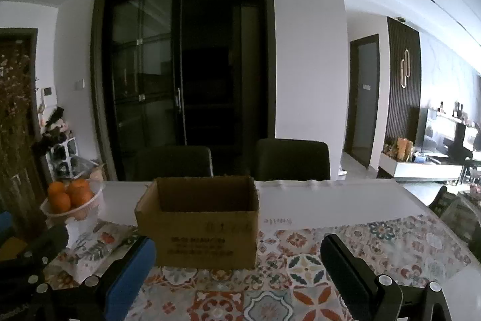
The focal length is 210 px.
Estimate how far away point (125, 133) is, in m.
1.673
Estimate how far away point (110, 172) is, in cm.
171.9
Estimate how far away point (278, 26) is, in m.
1.186
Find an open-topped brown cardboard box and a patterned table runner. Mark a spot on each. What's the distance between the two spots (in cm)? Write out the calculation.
Open-topped brown cardboard box: pixel (201, 236), depth ≈ 36.4 cm
Patterned table runner: pixel (268, 309), depth ≈ 31.6 cm
Offset in the image plane ≈ 17.9 cm
Depth offset = 36.4 - 31.6 = 4.8 cm
Total distance = √(offset in the image plane² + depth offset²) = √(17.9² + 4.8²) = 18.5 cm
